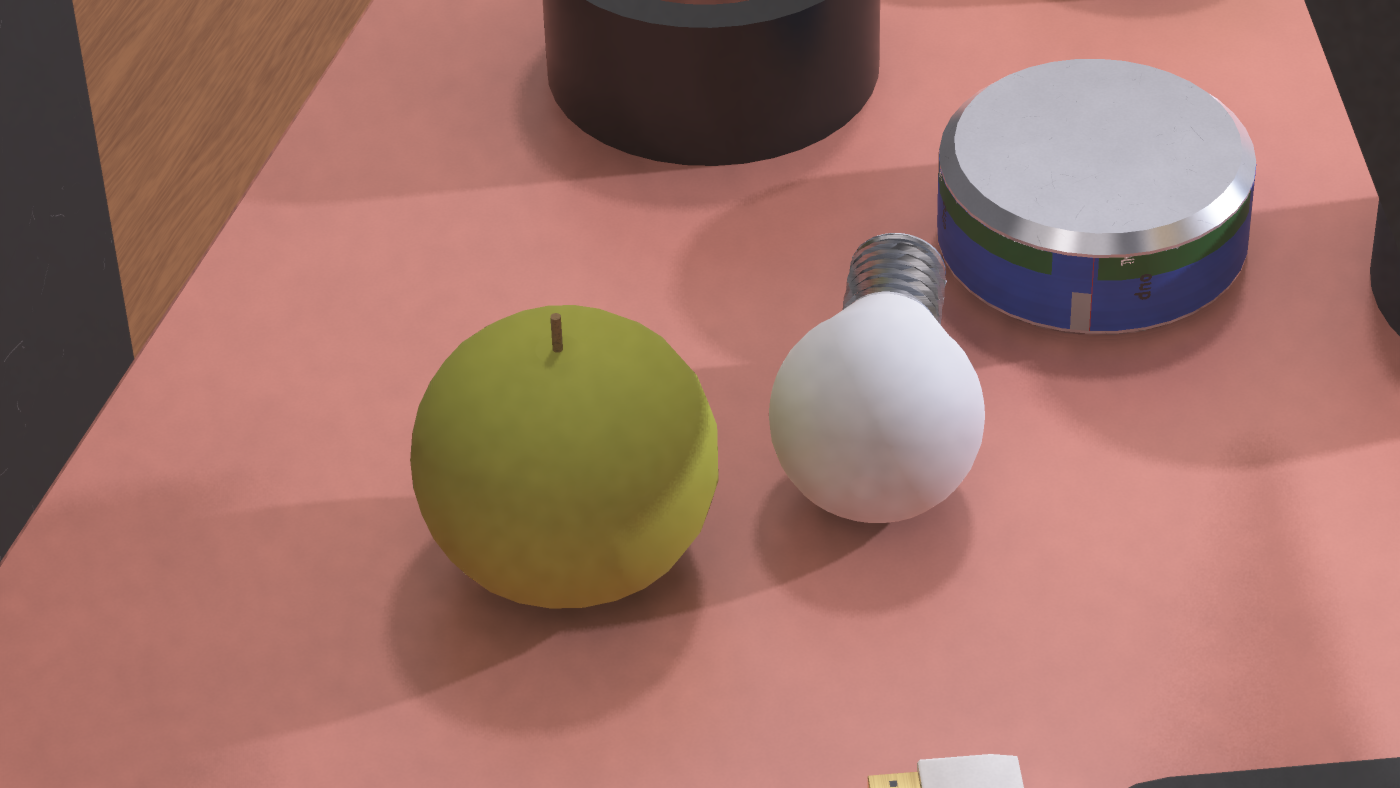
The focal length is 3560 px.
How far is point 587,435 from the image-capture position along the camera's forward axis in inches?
32.81

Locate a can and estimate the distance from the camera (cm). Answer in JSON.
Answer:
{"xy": [1095, 196], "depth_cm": 94.0}

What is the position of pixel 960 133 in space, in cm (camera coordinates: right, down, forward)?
(7.0, -7.0, 96.2)

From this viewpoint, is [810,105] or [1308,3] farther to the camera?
[810,105]

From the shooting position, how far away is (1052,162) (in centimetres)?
95.1

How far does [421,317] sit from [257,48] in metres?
1.625

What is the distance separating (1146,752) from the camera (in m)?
0.838

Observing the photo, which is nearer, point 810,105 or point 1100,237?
point 1100,237

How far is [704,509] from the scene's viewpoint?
85.9cm

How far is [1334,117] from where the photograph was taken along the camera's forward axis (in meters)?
1.020

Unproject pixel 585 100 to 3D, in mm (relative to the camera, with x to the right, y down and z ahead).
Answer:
(-33, -84, 1016)

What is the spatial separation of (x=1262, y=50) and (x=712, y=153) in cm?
16.9

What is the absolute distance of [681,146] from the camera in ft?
3.305

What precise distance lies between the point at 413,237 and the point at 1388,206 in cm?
30.2

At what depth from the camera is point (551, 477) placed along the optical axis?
832 millimetres

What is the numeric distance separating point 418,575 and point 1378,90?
0.870ft

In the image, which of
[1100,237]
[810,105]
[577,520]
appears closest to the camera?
[577,520]

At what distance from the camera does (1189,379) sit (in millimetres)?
937
